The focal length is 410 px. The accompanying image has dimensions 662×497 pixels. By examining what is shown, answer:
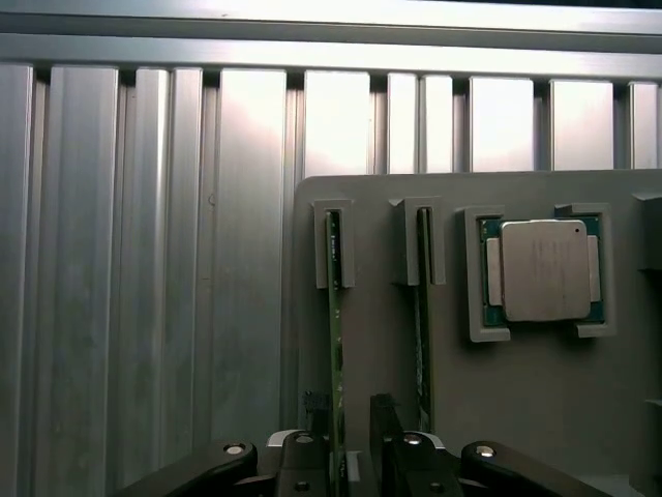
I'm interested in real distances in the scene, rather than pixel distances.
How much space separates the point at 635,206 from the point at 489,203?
0.07m

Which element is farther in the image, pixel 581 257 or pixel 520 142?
pixel 520 142

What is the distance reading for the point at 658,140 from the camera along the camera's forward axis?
198 millimetres

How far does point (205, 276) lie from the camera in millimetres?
192

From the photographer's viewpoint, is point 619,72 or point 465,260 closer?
point 465,260

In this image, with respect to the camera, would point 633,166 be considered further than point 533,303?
Yes

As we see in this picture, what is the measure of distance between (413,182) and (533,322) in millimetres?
84

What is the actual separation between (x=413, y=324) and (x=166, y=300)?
11.5 cm

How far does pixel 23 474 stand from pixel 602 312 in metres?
0.27

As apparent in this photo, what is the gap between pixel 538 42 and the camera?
201 mm

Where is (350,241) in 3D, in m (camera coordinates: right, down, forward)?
(0.008, -0.005, 0.163)

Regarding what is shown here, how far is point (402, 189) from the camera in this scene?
7.33 inches

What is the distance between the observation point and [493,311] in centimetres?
17.3

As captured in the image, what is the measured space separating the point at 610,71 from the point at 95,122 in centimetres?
25.3

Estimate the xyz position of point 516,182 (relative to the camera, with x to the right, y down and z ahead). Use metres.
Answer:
(0.086, -0.033, 0.188)

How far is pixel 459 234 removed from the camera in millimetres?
182

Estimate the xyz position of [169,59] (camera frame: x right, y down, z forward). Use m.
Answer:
(-0.077, -0.093, 0.194)

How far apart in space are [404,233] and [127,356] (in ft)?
0.46

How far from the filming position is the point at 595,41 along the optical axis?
20.1 cm

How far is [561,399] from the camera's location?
18.4cm

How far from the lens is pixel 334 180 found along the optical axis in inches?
7.35
